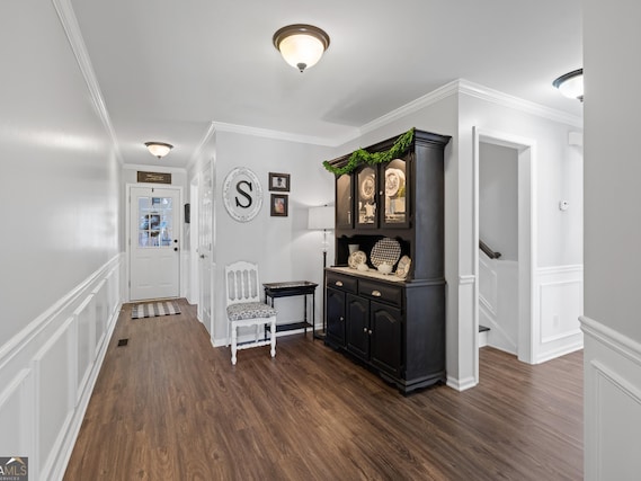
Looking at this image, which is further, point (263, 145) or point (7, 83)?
point (263, 145)

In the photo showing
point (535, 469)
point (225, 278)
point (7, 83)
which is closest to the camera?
point (7, 83)

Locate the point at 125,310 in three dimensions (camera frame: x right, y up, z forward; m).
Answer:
(-3.41, -1.22, 5.65)

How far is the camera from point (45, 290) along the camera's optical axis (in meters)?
1.54

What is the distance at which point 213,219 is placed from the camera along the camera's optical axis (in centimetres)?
393

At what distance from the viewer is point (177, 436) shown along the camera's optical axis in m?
2.15

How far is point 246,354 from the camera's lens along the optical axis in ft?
12.0

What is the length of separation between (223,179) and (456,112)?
2581mm

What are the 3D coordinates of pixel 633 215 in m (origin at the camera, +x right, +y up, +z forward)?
(0.92, 0.07, 0.97)

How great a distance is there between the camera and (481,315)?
3.97 meters

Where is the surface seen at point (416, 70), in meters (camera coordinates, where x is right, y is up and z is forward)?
(0.77, 1.37, 2.64)

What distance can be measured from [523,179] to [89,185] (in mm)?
4067

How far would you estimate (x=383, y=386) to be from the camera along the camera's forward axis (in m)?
2.87

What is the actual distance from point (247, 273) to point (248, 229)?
1.79ft

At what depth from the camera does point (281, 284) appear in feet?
13.4

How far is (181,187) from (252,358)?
176 inches

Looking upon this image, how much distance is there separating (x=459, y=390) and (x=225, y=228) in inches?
116

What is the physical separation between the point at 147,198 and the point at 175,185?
60 centimetres

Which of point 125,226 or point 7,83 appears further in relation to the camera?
point 125,226

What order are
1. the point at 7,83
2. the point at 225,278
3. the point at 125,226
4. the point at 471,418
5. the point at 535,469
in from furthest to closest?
the point at 125,226 → the point at 225,278 → the point at 471,418 → the point at 535,469 → the point at 7,83

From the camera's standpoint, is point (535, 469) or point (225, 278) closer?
point (535, 469)

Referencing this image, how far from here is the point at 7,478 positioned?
3.72 ft

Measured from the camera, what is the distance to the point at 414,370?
2763 millimetres
